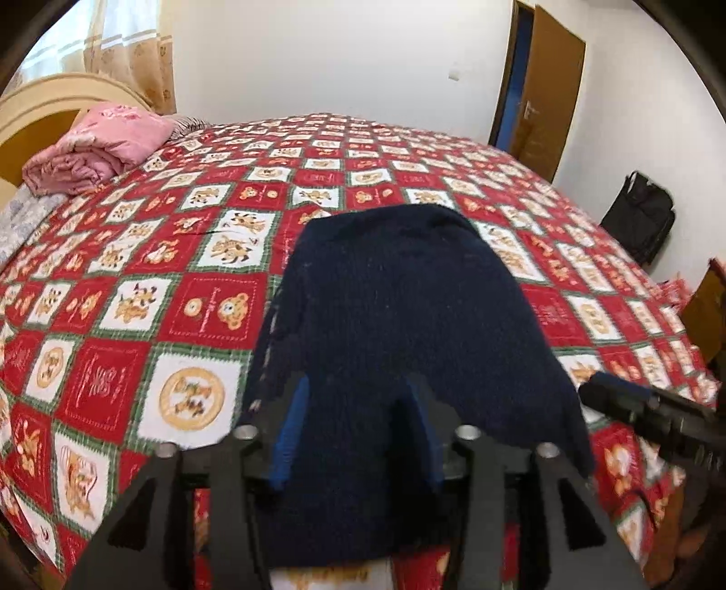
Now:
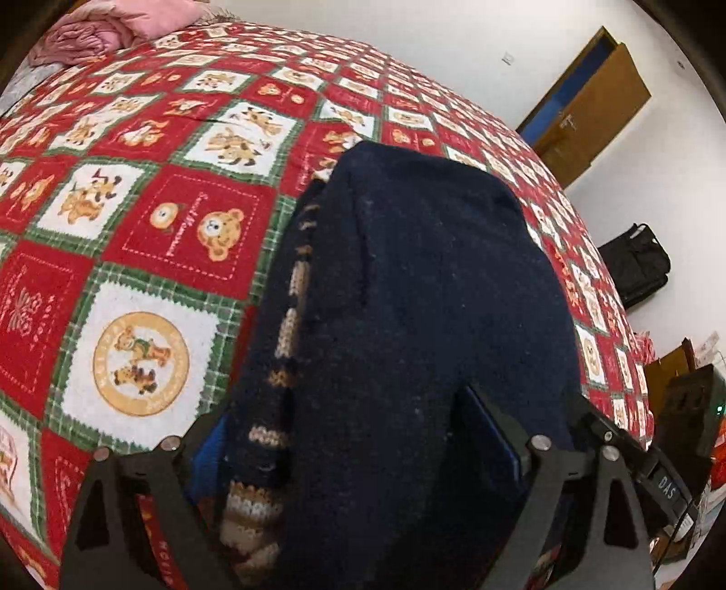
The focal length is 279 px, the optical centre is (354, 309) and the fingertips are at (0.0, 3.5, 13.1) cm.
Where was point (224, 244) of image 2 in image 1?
[238, 318]
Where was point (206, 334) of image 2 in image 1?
[234, 374]
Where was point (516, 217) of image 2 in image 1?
[461, 231]
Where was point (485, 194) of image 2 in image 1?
[419, 223]
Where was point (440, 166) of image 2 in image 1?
[375, 216]
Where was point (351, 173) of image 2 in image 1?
[298, 248]
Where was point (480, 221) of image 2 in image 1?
[418, 247]
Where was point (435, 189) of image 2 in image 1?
[370, 235]
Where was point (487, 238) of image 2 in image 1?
[426, 258]
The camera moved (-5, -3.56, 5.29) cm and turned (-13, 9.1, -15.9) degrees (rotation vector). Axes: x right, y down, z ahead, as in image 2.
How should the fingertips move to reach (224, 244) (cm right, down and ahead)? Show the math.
Same point in image 1: (238, 318)
Lens distortion: large, but it has little effect on this depth
With the camera's turn undone = (238, 318) rotated by (13, -9.1, 15.9) degrees = (189, 210)
Shift in x = 189 − 224 = -35 px
Pixels from centre = 189 − 354 = -165 px
Depth = (focal length × move right − pixels from centre × move ahead) ÷ shift = (279 × (-5) − (-165) × 5.29) ÷ (-35) = (-1395 − (-872.85)) ÷ (-35) = -522.15 ÷ (-35) = 14.9 cm
Right of the camera ≈ -7.7 cm
Down from the camera ≈ -3.8 cm
From the fingertips = (right, down, depth) − fingertips = (-7.7, -3.8, 14.9) − (0.0, 3.5, 13.1) = (-7.7, -7.3, 1.8) cm
Between the fingers? no
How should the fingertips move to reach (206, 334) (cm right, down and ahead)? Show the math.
Same point in image 1: (234, 374)
Lens distortion: large, but it has little effect on this depth
With the camera's turn undone = (234, 374) rotated by (13, -9.1, 15.9) degrees = (174, 269)
Shift in y = 269 − 334 = -65 px
Pixels from centre = 269 − 309 = -40 px
Depth = (focal length × move down − pixels from centre × move ahead) ÷ shift = (279 × (-3.56) − (-40) × 5.29) ÷ (-65) = (-993.24 − (-211.6)) ÷ (-65) = -781.64 ÷ (-65) = 12.0 cm
Right of the camera ≈ -7.2 cm
Down from the camera ≈ 1.2 cm
From the fingertips = (right, down, depth) − fingertips = (-7.2, 1.2, 12.0) − (0.0, 3.5, 13.1) = (-7.2, -2.3, -1.1) cm
Between the fingers? no
